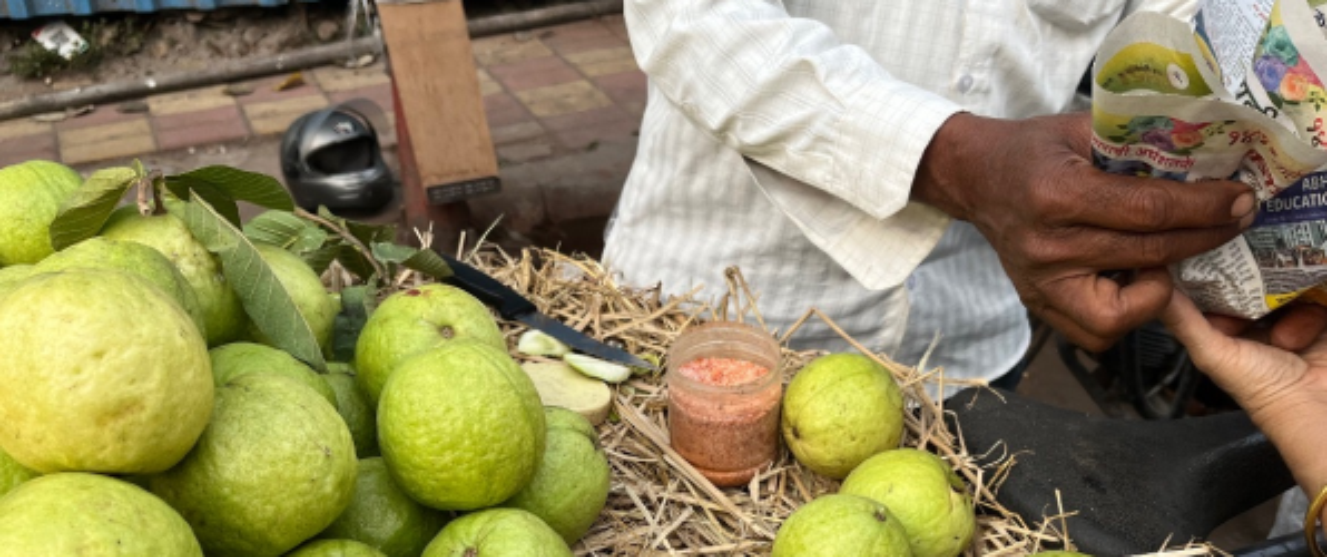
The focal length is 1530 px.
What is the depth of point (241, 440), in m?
1.03
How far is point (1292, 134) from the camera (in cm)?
109.4
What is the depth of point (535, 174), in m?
3.22
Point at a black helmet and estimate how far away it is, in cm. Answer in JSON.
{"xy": [335, 161], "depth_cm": 288.7}
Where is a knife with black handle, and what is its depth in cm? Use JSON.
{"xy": [533, 315], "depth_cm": 147.2}
